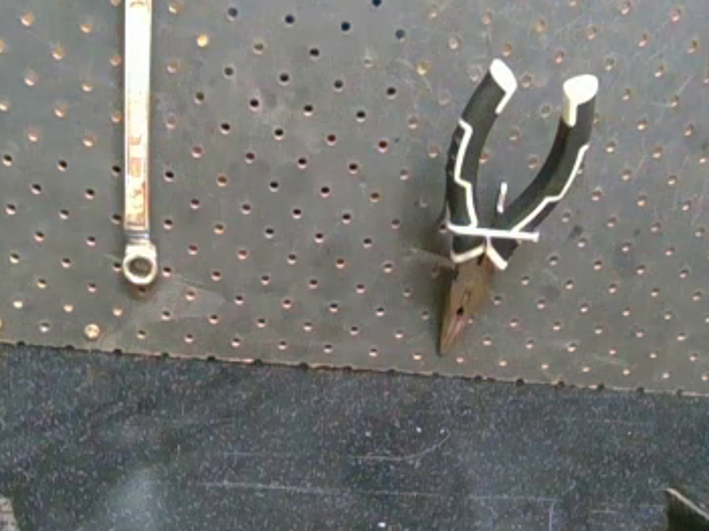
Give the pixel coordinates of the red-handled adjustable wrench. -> I'd need a view that shows the red-handled adjustable wrench, and this one doesn't.
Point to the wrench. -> (x=138, y=97)
